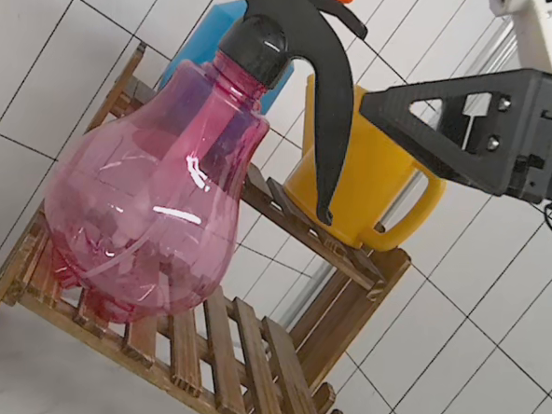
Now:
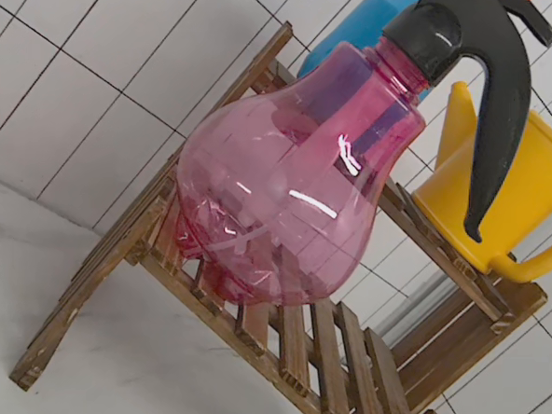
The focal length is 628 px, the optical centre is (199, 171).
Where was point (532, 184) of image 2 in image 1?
[379, 163]
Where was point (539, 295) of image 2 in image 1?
[404, 259]
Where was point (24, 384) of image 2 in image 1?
out of view
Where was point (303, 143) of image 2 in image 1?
[161, 160]
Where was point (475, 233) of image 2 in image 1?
[325, 219]
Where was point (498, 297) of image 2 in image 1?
[370, 268]
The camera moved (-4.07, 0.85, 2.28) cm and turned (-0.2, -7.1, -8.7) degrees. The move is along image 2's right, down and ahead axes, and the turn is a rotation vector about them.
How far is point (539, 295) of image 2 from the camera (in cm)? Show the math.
Same point in image 1: (404, 259)
Lens distortion: small, but non-square pixels can throw off triangulation
Estimated depth ~ 51.4 cm
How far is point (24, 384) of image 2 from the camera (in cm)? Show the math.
Same point in image 1: out of view, so can't triangulate
Estimated depth ~ 44.4 cm
